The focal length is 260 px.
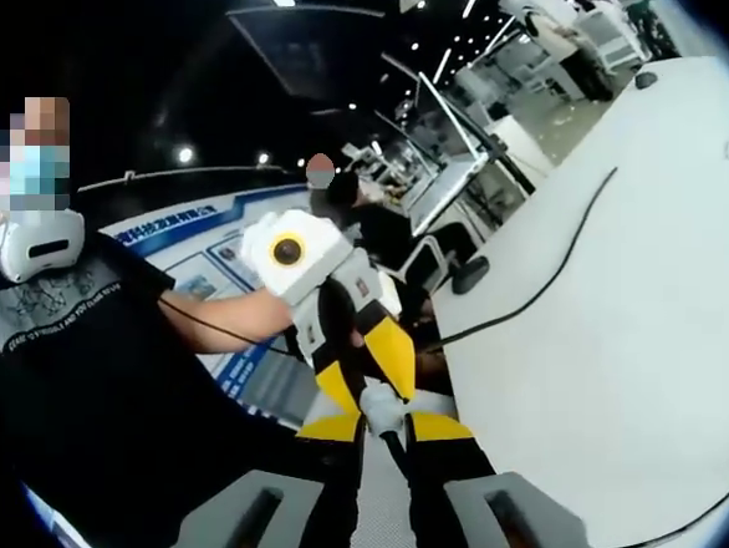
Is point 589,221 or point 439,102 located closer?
point 589,221

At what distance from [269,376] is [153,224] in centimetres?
146.3

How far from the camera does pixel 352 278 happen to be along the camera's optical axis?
0.652 ft

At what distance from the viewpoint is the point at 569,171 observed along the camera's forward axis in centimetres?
42.5

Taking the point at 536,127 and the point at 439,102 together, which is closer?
the point at 439,102

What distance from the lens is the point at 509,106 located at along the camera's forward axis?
373.8 centimetres

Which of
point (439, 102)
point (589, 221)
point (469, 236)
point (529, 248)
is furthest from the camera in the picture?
point (469, 236)

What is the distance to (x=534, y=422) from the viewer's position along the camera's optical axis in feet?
0.633

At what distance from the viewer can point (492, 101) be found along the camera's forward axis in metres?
3.872

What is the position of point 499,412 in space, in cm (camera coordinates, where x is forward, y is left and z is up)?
(24.2, -15.4, -15.8)

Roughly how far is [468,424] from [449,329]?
21.5 cm

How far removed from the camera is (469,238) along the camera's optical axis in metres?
1.544

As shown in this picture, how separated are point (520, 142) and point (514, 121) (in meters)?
0.159

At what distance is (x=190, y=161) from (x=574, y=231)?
316.0 centimetres

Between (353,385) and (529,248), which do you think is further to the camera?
(529,248)

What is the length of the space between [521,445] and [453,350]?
0.746ft

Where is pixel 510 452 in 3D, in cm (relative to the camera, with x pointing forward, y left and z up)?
(18.9, -14.6, -17.8)

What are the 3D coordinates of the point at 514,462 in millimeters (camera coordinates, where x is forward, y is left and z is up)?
(176, -145, -183)

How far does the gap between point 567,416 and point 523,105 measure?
5.434 m

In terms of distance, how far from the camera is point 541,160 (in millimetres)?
1455

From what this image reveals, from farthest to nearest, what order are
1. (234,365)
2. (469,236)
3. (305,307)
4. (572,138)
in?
(572,138) → (469,236) → (234,365) → (305,307)

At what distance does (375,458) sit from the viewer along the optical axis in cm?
27.4

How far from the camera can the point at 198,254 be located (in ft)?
5.519
